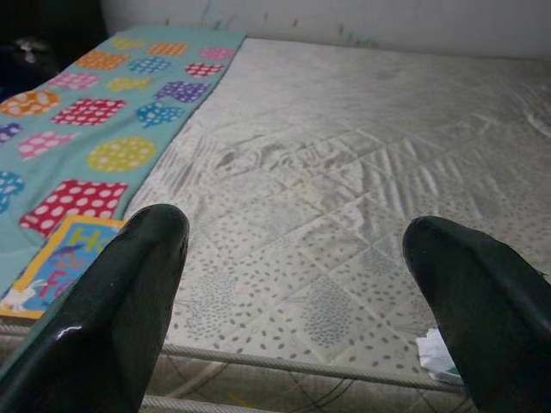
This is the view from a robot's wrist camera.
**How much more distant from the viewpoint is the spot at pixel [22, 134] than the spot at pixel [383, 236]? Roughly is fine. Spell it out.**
Eight inches.

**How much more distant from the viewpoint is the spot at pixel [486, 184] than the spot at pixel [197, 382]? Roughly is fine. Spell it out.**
Twelve inches.

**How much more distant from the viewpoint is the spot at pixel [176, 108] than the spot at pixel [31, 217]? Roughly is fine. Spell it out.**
Thirteen inches.

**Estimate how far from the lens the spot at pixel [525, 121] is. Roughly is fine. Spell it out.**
Forty inches.

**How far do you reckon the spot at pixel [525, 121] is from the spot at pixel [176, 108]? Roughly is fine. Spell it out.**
Thirty-nine inches.

